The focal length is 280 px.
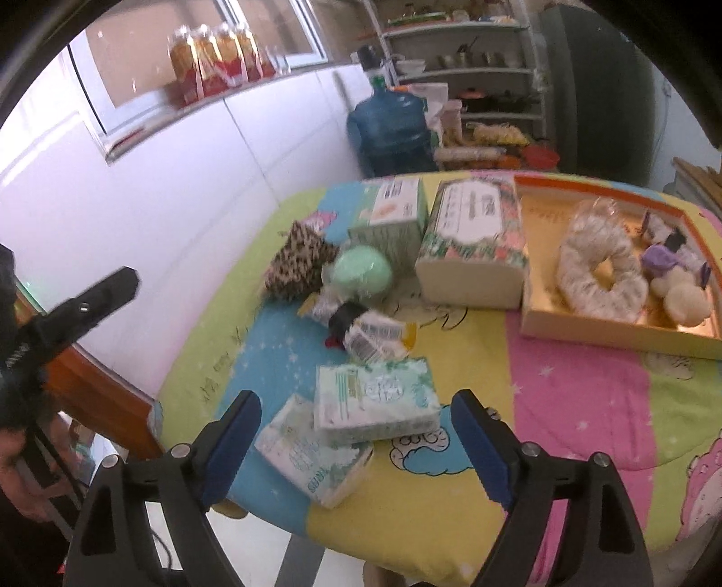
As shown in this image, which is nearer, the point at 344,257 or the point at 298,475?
the point at 298,475

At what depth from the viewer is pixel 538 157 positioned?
2.819ft

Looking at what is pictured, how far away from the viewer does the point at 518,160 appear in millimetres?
765

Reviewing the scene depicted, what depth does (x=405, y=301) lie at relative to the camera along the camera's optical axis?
252 mm

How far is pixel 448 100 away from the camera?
104.6cm

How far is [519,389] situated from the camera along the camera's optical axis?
16.9 cm

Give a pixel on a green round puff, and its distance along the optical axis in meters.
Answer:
(363, 273), 0.218 meters

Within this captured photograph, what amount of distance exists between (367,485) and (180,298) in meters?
0.355

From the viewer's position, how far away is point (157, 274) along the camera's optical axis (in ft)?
1.014

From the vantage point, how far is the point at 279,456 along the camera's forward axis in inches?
6.57

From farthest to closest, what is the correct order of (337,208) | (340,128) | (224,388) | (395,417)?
(340,128)
(337,208)
(224,388)
(395,417)

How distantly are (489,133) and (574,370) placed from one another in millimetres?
1415

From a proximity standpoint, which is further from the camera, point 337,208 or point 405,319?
point 337,208

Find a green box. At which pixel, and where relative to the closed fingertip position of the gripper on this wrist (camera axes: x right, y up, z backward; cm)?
(393,215), offset (3.0, 12.5, -10.2)

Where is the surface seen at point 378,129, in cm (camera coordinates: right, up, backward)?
(7.4, 65.9, -81.9)

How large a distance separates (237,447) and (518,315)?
0.718 feet

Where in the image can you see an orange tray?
[609, 334]

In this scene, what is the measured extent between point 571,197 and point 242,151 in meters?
0.551

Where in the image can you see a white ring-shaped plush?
[596, 271]

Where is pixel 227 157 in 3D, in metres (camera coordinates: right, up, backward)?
(-0.233, 0.284, -0.399)

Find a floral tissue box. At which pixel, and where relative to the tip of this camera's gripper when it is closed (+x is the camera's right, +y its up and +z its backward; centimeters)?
(474, 235), offset (8.9, 9.8, -6.4)

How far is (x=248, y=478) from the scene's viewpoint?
18.8cm
